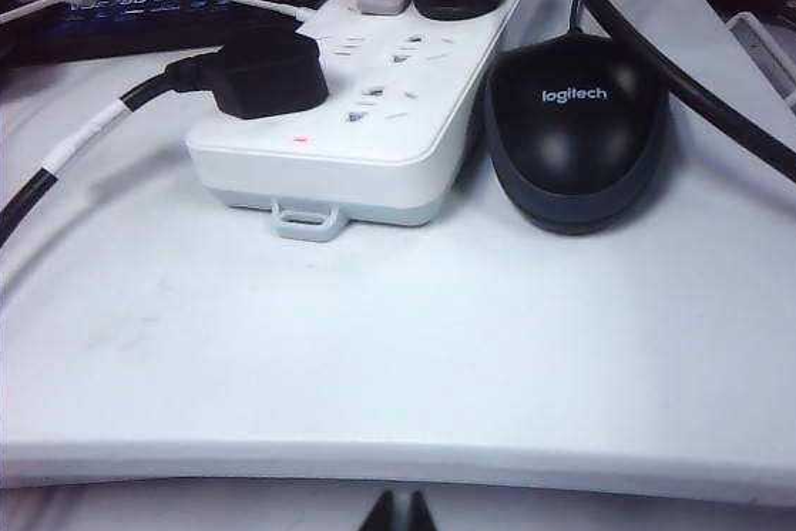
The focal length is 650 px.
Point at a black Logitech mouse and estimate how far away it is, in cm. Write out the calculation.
Position in the image: (574, 110)
Endpoints: (493, 159), (665, 105)
Apparent size = √((665 - 493)² + (159 - 105)²) = 180 px
Actual size ≈ 5.9 cm
Depth = focal length × actual size / apparent size = 650 × 5.9 / 180 = 21.3 cm
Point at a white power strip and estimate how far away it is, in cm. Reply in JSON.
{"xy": [375, 155], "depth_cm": 20.3}
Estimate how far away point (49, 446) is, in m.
0.17
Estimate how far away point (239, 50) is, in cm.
22.2
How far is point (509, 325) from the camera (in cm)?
18.4
